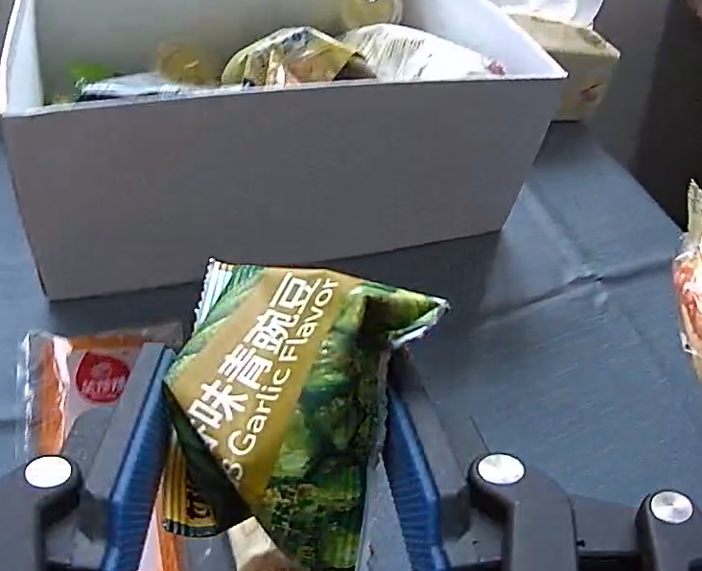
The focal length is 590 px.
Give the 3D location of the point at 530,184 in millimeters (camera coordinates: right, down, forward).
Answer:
(137, -72, 427)

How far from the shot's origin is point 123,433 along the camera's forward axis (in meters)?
0.09

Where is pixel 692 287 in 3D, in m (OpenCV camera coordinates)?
(0.091, 0.003, 0.138)

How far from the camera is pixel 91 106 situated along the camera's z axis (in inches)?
8.17

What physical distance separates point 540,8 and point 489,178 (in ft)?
0.68

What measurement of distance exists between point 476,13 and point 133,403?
0.35 metres

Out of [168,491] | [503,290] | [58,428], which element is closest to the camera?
[168,491]

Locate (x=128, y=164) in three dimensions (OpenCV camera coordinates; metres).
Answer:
(-0.095, -0.051, 0.236)

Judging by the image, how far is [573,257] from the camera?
0.38 meters

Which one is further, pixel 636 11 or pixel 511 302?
pixel 636 11

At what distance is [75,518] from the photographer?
74 millimetres

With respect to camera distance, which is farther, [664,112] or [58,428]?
[664,112]

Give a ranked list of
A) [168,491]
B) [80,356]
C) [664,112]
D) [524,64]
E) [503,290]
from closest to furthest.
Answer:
[168,491]
[80,356]
[524,64]
[503,290]
[664,112]

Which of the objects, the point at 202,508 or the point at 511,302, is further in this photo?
the point at 511,302

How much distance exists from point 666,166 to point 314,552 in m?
1.00

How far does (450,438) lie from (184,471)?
0.166ft

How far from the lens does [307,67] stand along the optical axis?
370 mm

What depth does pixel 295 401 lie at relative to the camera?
0.330 feet

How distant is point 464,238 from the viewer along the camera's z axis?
0.38 metres

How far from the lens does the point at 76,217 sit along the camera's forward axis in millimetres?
248

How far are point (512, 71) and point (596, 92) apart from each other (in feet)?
0.62

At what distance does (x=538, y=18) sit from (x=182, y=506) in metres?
0.47

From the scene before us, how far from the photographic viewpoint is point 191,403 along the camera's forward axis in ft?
0.34
